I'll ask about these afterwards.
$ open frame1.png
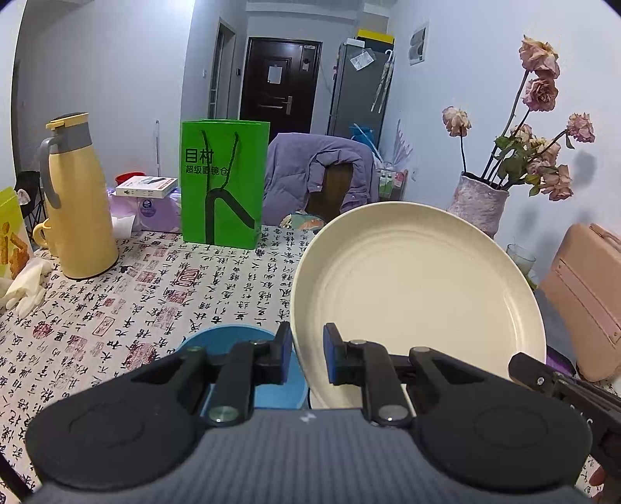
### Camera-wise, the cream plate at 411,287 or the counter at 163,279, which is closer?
the cream plate

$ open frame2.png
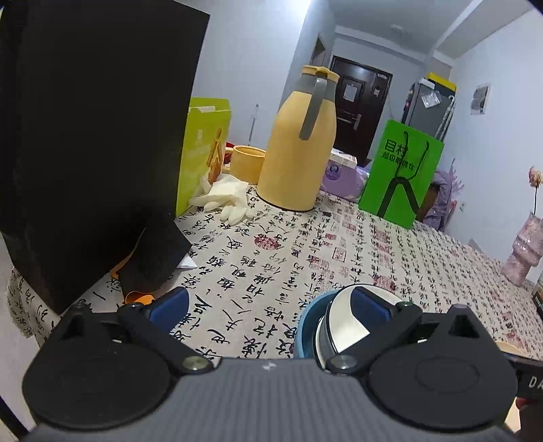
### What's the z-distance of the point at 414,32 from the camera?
2.5m

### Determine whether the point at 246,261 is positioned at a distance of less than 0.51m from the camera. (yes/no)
yes

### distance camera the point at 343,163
0.7m

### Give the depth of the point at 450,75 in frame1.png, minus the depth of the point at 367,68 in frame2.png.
-2.6m

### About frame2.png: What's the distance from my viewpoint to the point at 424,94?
2.5m

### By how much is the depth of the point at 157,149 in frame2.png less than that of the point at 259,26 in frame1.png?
3.3m

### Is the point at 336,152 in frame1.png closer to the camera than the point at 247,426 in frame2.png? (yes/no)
no

